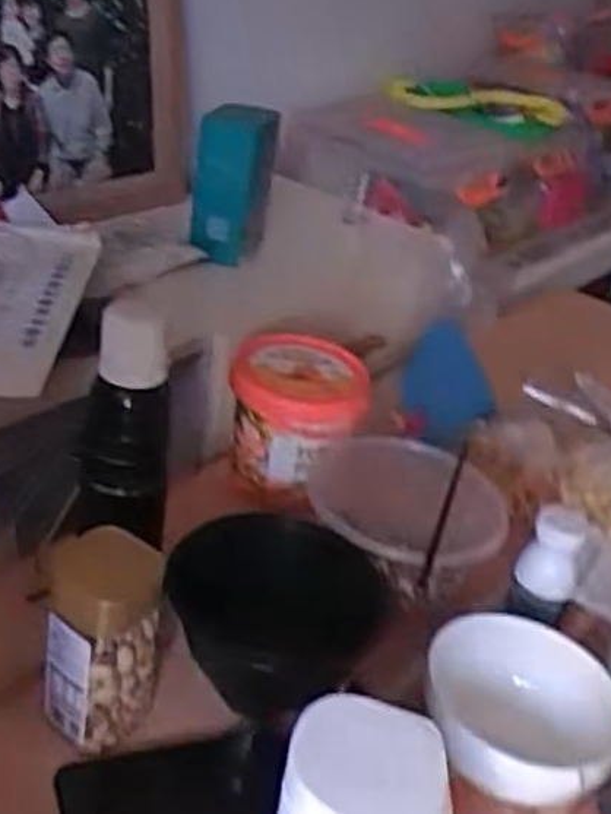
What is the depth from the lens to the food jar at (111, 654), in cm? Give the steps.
Opposite edges: (103, 526), (100, 753)
Physical size parallel to the image plane ≈ 15.6 cm
Apparent size = √((103 - 100)² + (753 - 526)²) = 227 px
Focal length ≈ 950 px
Distance = focal length × physical size / apparent size = 950 × 15.6 / 227 = 65.3 cm
